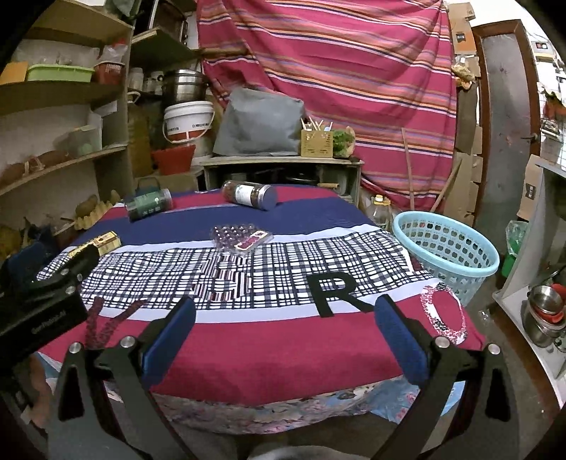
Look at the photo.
**At what distance from the camera does pixel (358, 148) appear?**
Roughly 131.9 centimetres.

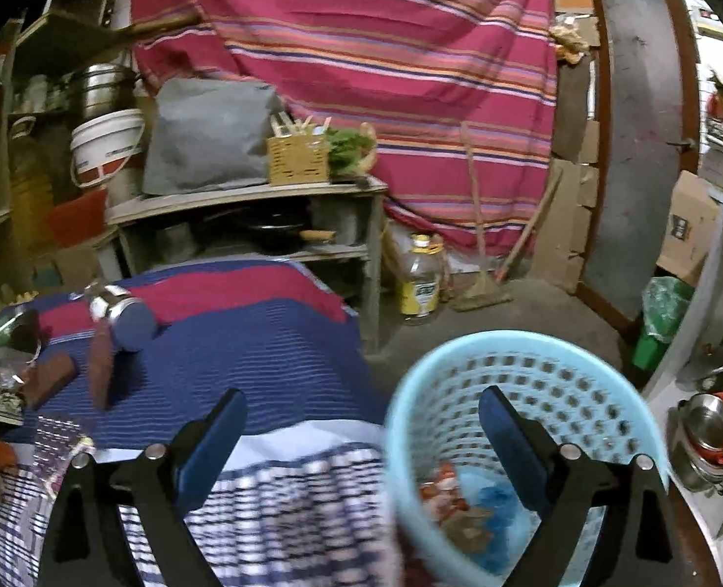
**At what distance from the camera does pixel (321, 129) appear?**
Roughly 74.0 centimetres.

